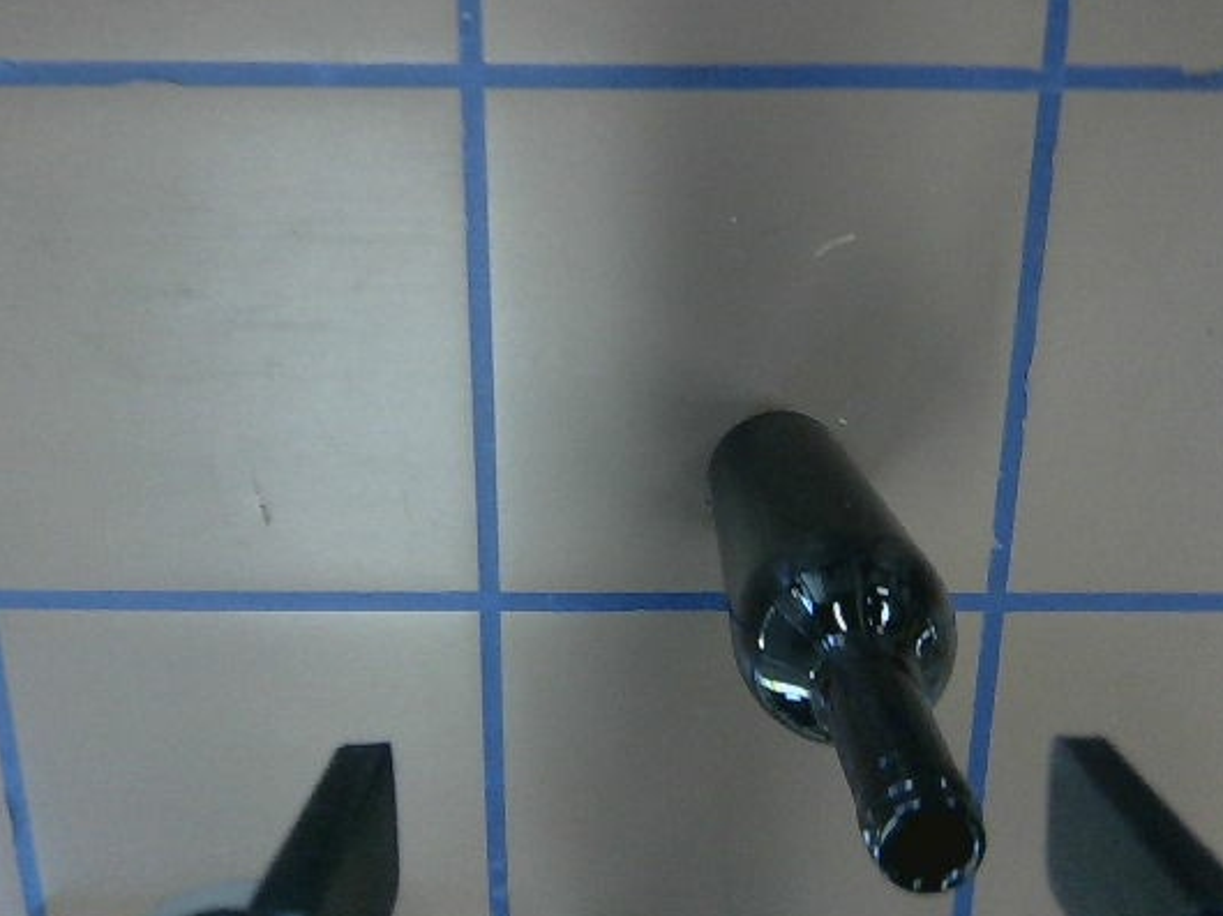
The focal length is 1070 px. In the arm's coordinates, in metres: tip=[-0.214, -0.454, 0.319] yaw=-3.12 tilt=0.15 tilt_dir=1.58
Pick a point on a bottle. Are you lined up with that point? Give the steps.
Bottle: pixel (838, 603)
Where the gripper would land: (660, 326)
Offset right in the picture ≈ 0.049 m
Offset up in the picture ≈ -0.052 m
Picture right, in the arm's axes = (cos(yaw), sin(yaw)) = (cos(-3.12), sin(-3.12)) = (-1.000, -0.022)
Picture up, in the arm's axes = (-sin(yaw), cos(yaw)) = (0.022, -1.000)
Move = offset right * picture right + offset up * picture up = 0.049 * (-1.000, -0.022) + (-0.052) * (0.022, -1.000) = (-0.050, 0.051) m
New position = tip + move = (-0.214, -0.454) + (-0.050, 0.051) = (-0.264, -0.403) m
Distance to move = sqrt((-0.050)^2 + 0.051^2) = 0.071 m
Lined up (within 0.02 m)? 0.071 >= 0.02, so no
